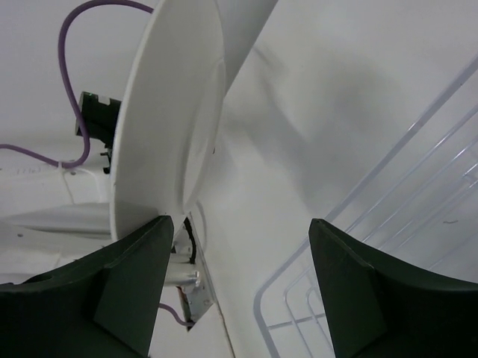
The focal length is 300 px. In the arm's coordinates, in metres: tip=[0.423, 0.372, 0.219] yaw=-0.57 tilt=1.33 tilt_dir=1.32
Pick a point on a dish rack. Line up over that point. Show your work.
Dish rack: at (420, 218)
Going straight down, the gripper lands at: (424, 248)
Gap right in the image ~ 0.001 m
Gap up in the image ~ 0.029 m
Image right, in the arm's axes = (cos(yaw), sin(yaw)) = (cos(-0.57), sin(-0.57)) = (0.842, -0.540)
Image up, in the arm's axes = (-sin(yaw), cos(yaw)) = (0.540, 0.842)
Move = gap right * image right + gap up * image up = 0.001 * (0.842, -0.540) + 0.029 * (0.540, 0.842) = (0.017, 0.024) m
New position = tip + move = (0.423, 0.372) + (0.017, 0.024) = (0.440, 0.396) m
Length of the move = sqrt(0.017**2 + 0.024**2) = 0.029 m
Lined up before the move (within 0.02 m)? 0.029 >= 0.02, so no
